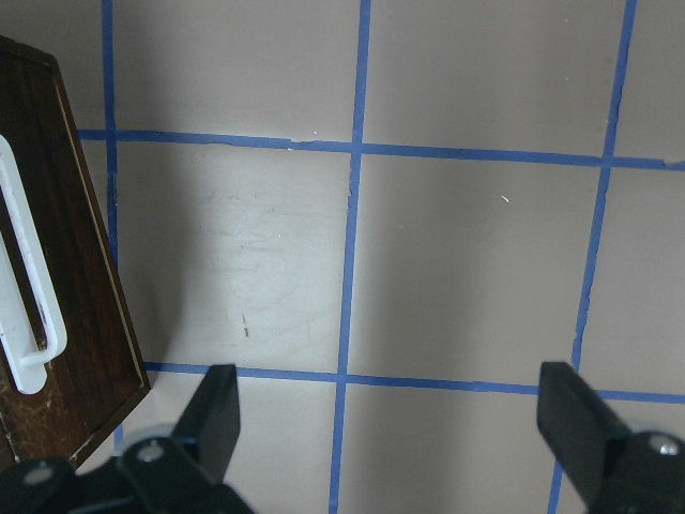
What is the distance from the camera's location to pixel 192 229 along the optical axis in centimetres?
49.5

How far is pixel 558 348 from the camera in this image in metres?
0.512

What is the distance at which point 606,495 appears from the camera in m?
0.080

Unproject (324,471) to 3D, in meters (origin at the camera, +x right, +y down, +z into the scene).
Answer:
(-0.029, 0.234, 0.541)

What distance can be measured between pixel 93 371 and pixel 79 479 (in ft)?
1.233

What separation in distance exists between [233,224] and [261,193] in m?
0.042

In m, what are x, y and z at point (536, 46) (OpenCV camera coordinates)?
(0.169, -0.191, 0.457)

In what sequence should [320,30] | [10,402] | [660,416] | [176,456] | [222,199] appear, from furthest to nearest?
1. [660,416]
2. [222,199]
3. [320,30]
4. [10,402]
5. [176,456]

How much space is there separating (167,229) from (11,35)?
0.746ft

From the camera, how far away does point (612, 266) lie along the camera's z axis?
495 millimetres

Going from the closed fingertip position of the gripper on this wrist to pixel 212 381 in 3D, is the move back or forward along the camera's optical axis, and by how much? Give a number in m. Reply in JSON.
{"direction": "back", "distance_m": 0.026}

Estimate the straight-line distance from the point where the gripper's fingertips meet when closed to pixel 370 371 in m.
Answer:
0.369

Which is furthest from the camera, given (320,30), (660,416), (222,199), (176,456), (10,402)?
(660,416)

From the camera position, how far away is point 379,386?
1.714 feet

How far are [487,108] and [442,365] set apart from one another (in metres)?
0.258

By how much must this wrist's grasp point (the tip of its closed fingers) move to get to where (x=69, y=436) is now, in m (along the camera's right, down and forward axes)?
(-0.230, 0.101, 0.226)

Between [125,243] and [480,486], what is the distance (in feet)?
1.477

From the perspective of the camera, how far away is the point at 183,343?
517mm

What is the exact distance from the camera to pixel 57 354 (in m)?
0.355

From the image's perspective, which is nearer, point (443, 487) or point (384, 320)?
point (384, 320)

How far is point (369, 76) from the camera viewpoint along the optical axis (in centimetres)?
46.5

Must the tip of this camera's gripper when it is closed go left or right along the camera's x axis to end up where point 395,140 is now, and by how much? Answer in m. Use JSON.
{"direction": "right", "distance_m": 0.030}

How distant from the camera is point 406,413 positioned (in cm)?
52.8

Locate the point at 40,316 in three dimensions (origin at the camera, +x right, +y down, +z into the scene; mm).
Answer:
(-232, 46, 373)

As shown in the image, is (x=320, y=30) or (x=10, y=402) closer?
(x=10, y=402)

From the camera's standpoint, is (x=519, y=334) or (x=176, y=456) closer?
(x=176, y=456)

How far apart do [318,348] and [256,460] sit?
0.145m
